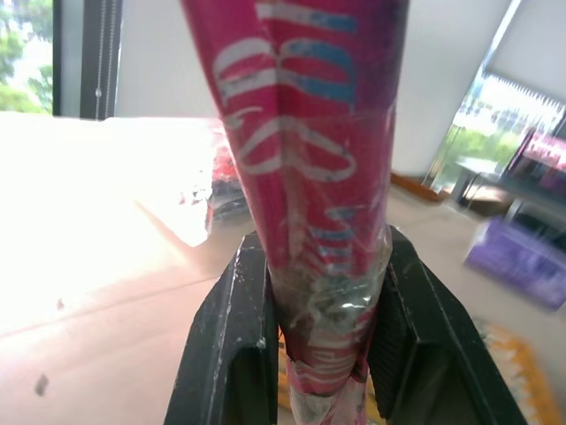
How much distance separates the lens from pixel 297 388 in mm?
79

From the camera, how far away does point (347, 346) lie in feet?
0.214

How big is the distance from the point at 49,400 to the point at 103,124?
33.4 centimetres

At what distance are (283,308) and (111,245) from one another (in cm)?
23.2

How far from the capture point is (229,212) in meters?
0.308

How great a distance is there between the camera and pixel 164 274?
0.801 ft

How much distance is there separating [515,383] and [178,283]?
0.895 ft

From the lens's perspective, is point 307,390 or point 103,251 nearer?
point 307,390

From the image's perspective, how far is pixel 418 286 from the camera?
0.063 m

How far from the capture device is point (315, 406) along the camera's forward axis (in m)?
0.080

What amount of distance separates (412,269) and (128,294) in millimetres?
201

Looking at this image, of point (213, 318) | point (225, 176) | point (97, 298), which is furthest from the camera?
point (225, 176)

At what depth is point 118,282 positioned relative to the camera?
0.747 ft

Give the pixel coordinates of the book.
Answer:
(309, 169)

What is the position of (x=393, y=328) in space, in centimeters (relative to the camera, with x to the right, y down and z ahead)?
(1.9, 2.0, 6.1)

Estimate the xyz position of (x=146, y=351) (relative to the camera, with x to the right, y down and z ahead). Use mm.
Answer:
(-74, 74, 187)

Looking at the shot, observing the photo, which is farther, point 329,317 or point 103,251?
point 103,251

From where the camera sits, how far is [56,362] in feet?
0.556
